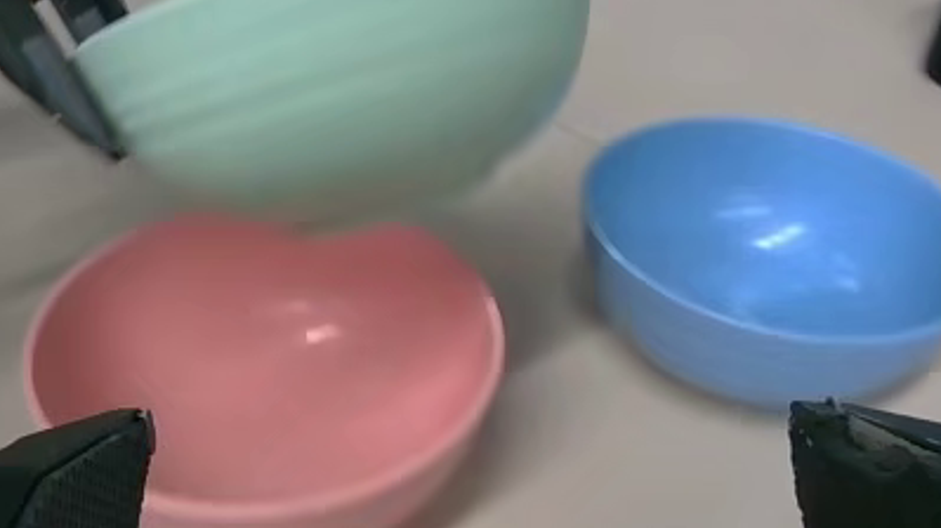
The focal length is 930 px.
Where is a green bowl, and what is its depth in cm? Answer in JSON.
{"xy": [350, 76], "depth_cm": 18.9}
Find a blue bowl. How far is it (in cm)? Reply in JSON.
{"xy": [786, 265], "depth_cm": 35.2}
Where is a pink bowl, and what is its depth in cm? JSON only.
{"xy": [314, 375], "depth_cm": 30.9}
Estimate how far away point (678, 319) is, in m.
0.277
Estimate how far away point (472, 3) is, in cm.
19.1
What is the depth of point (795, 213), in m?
0.353
